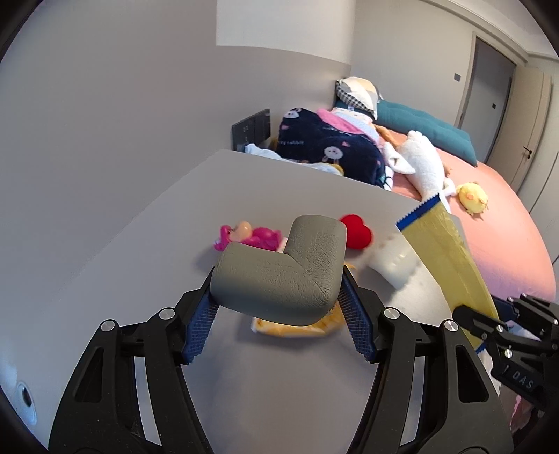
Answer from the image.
Estimate the camera's range to the red heart seen at (x=356, y=234). Report lengths in millimeters. Answer: 237
Give an estimate of the distance between the grey L-shaped foam corner guard seen at (x=279, y=272) and the grey table seen at (x=139, y=251). Report lengths in millimeters. Answer: 218
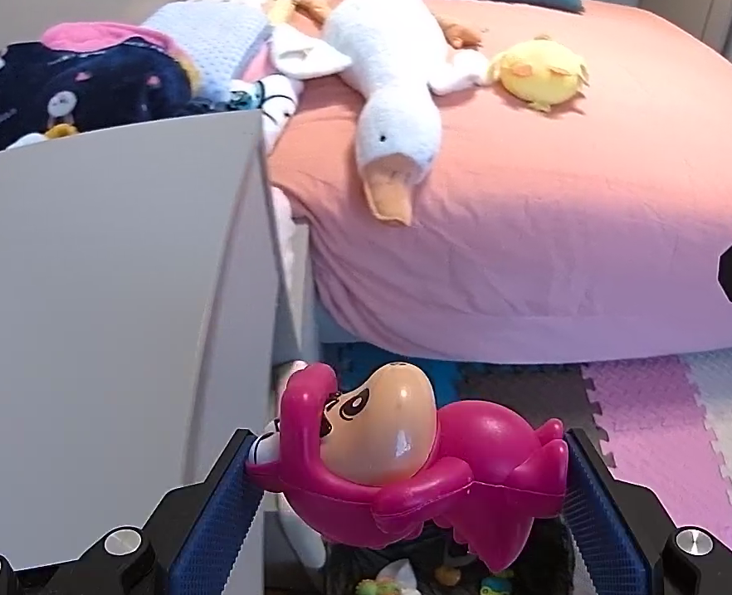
Estimate the camera's range to the grey cabinet seen at (x=36, y=334). Report lengths in millimeters. Answer: 235
Give an estimate of the distance between the grey cabinet seen at (x=36, y=334) and the spot at pixel (x=114, y=472). Report lengths in millimeters. Answer: 103
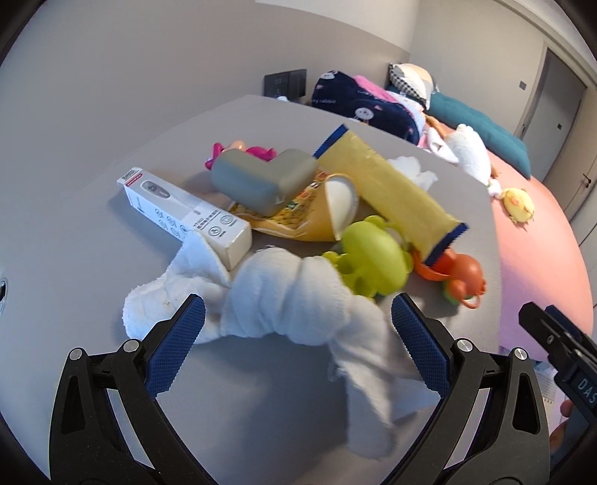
Estimate the camera's range to the spot at pixel (x=396, y=260). Report lengths in millimeters. Answer: 143
Give an estimate of the distance between the yellow wrapper seen at (x=298, y=220) and the spot at pixel (x=294, y=169). Report lengths in millimeters. Answer: 38
